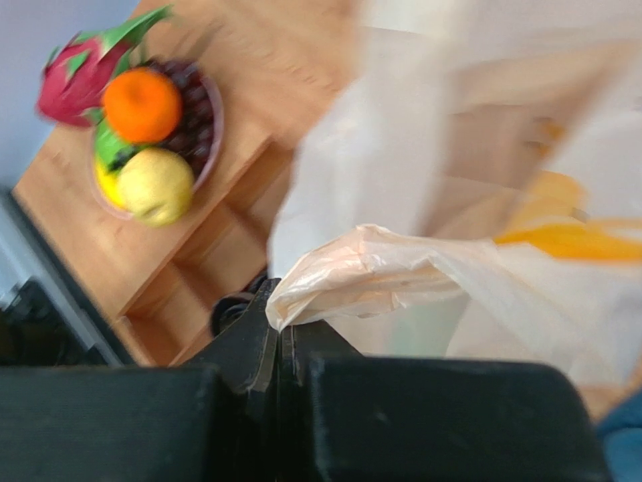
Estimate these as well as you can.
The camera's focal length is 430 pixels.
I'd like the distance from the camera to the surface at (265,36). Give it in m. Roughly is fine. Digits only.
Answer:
0.51
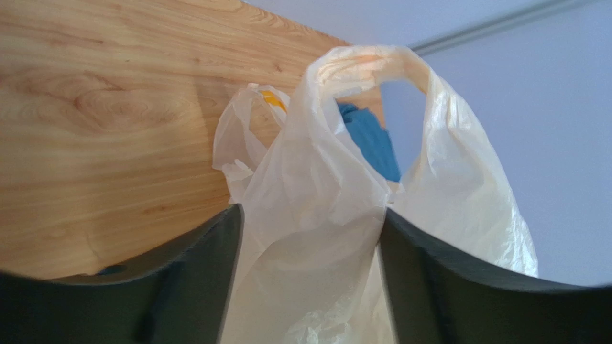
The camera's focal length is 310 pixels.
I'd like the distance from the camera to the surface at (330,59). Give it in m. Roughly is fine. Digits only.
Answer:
0.15
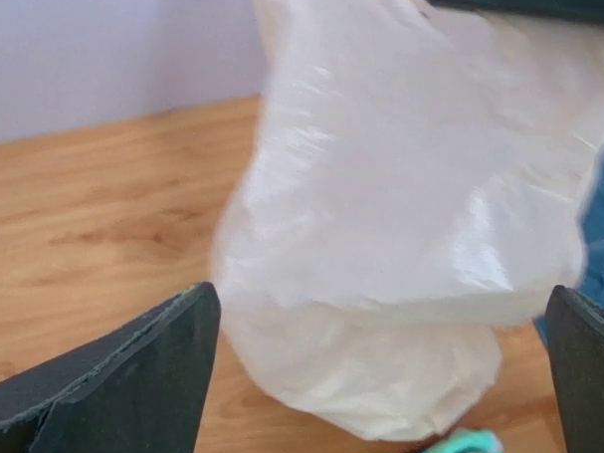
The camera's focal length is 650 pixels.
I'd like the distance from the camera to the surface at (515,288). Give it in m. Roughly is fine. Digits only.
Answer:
0.23
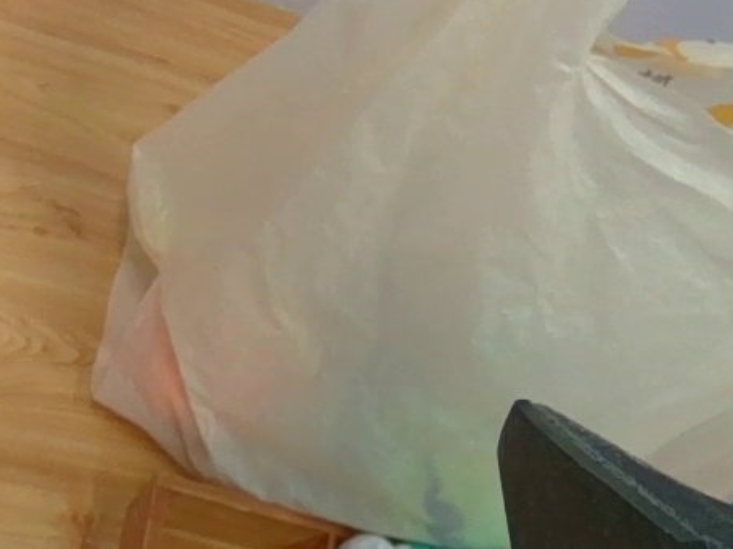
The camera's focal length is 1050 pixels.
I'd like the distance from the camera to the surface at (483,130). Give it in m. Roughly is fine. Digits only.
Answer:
0.36
